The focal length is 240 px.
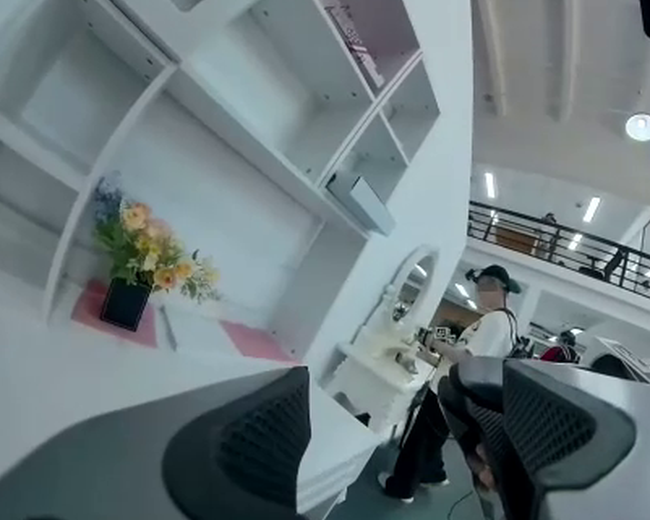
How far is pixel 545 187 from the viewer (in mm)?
4081

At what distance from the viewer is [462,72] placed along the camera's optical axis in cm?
126.1

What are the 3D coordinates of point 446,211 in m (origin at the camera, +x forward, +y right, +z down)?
(1.788, 0.967, -0.401)

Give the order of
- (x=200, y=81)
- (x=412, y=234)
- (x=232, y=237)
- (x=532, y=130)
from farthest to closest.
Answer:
(x=532, y=130) > (x=412, y=234) > (x=232, y=237) > (x=200, y=81)

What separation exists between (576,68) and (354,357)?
605.9 centimetres

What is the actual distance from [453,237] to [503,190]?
4.849 m

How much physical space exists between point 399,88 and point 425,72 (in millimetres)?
166

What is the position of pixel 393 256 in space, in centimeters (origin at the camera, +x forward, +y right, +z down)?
(146.2, 41.2, -1.9)

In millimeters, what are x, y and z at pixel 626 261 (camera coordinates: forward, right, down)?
(2137, 4965, 91)

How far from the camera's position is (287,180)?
70.9 cm

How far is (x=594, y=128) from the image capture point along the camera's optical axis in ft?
8.983

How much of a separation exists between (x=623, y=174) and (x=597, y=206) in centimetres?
101.1

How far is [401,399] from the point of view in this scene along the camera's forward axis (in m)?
1.127

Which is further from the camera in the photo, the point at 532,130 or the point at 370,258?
the point at 532,130

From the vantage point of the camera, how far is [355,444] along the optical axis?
21.12 inches

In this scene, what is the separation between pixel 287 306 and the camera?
0.987 m

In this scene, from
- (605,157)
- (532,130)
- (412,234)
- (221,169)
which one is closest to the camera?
(221,169)

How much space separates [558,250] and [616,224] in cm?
246.0

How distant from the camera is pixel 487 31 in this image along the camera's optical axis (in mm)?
2898

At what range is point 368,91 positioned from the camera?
619 mm

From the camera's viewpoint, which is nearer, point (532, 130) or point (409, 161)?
point (409, 161)

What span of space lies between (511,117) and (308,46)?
21.052 ft

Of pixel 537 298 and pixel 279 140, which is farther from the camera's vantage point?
pixel 537 298
